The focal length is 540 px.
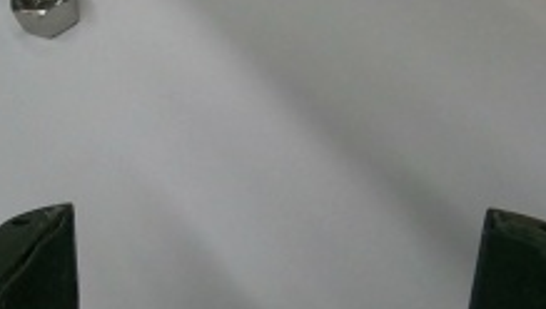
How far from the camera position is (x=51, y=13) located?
0.19 meters

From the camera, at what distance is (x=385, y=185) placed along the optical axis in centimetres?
16.2

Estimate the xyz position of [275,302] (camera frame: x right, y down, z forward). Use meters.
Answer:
(0.000, 0.041, 0.146)

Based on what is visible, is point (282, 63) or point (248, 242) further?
point (282, 63)

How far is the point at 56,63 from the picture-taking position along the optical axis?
0.615ft

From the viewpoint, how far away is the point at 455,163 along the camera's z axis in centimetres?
16.5

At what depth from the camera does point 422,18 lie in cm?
19.1

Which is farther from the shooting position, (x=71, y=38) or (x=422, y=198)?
(x=71, y=38)

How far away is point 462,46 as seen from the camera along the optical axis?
0.608ft

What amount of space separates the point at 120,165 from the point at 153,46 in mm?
47

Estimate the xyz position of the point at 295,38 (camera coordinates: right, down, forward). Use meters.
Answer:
(0.007, -0.039, 0.189)

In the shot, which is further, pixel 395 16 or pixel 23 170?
pixel 395 16

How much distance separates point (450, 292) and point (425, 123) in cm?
5.3

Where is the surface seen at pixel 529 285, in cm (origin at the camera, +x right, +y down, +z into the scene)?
(3.7, 1.9, 8.2)

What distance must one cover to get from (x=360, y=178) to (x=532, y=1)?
8.9 centimetres

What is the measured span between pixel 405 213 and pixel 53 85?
0.403 feet

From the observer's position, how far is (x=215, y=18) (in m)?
0.19

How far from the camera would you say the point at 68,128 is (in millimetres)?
174

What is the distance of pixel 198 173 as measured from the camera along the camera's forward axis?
16.5 cm

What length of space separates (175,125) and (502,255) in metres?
0.11
